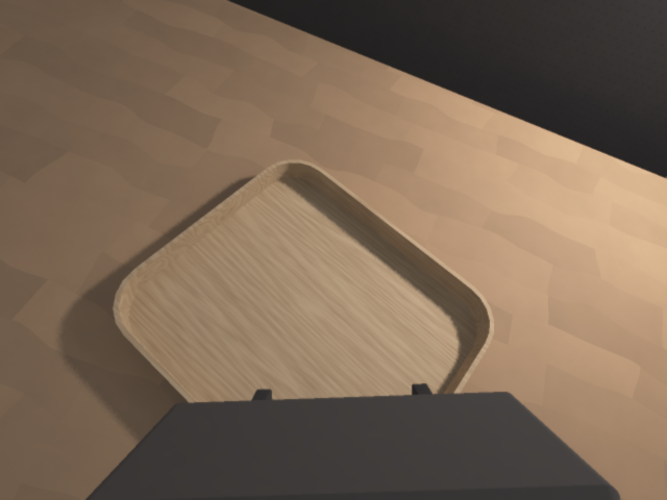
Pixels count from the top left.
Which is the closer of the two, the spot at x=566, y=164 or the tray near x=301, y=300? Reply in plain English. -> In the depth comparison of the spot at x=566, y=164 and the tray near x=301, y=300, the closer one is the tray near x=301, y=300.
What is the depth separation between the spot at x=511, y=308 and the spot at x=198, y=98, the farther of the two? Reply in plain English. -> The spot at x=198, y=98 sits deeper in the scene than the spot at x=511, y=308, by 8 centimetres.
How distant is the tray near x=301, y=300 from the spot at x=359, y=336? Reply in plain English. -> Straight-line distance, the spot at x=359, y=336 to the tray near x=301, y=300: 7 centimetres.
How far does the camera sit from the spot at x=317, y=340? Reply in plain English. -> The depth of the spot at x=317, y=340 is 39 centimetres.
Please report the distance between the lens and the spot at x=466, y=366. Reply in plain English. -> From where the picture was taken, the spot at x=466, y=366 is about 38 centimetres away.
Checking: how far is the spot at x=359, y=336 from my camera right now? Reply in plain English. -> The camera sees the spot at x=359, y=336 at a depth of 39 centimetres.
If I'm looking through this camera, how far away is the spot at x=278, y=270? Reply in plain English. -> From where the picture was taken, the spot at x=278, y=270 is about 42 centimetres away.
If you measured straight from the spot at x=278, y=270 to the spot at x=198, y=98 with a ruler, what would you get? Reply in plain English. -> Between the spot at x=278, y=270 and the spot at x=198, y=98, the distance is 28 centimetres.
